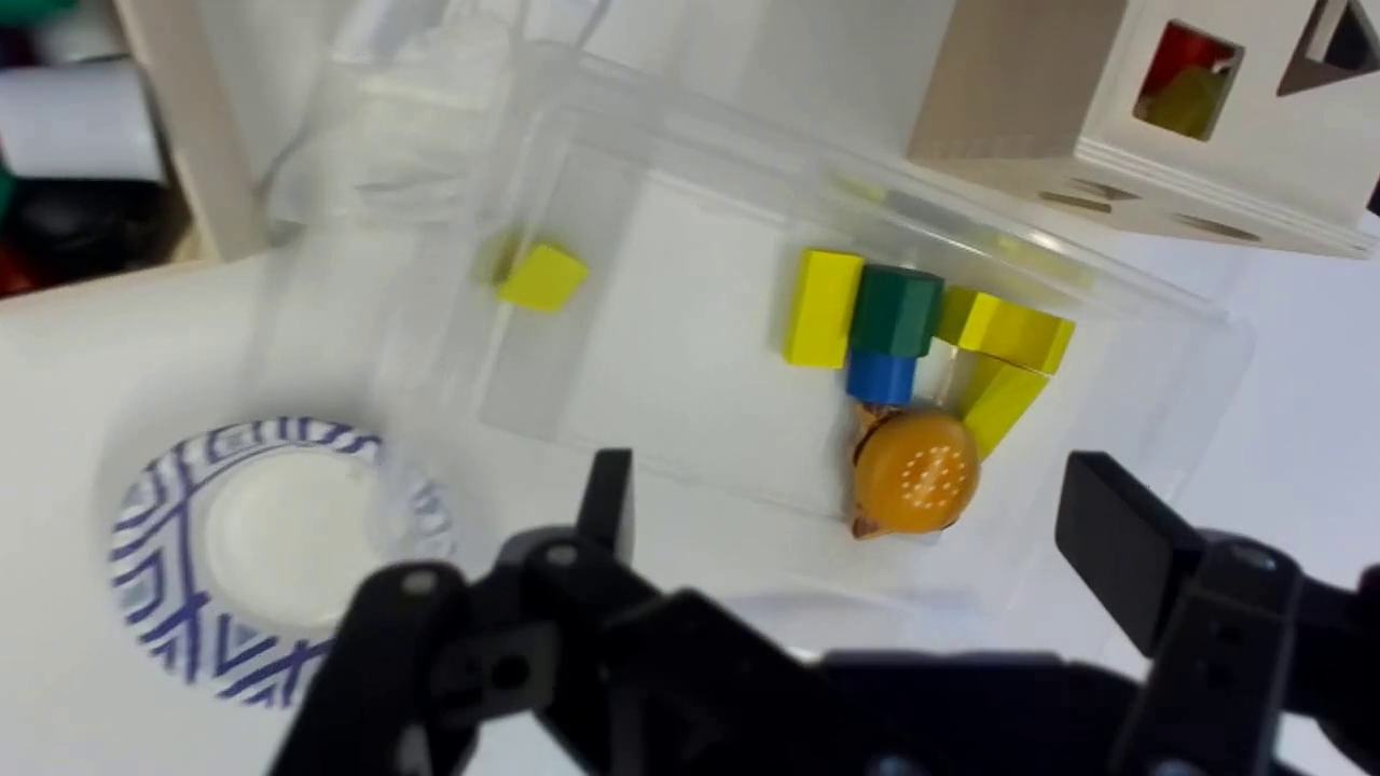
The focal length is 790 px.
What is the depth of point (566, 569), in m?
0.111
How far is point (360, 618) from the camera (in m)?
0.100
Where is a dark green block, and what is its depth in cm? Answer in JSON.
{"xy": [898, 305], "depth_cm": 39.1}
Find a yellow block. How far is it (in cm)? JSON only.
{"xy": [831, 271], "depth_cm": 40.1}
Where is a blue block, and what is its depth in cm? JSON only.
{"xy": [879, 373], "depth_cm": 41.3}
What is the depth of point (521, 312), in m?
0.398
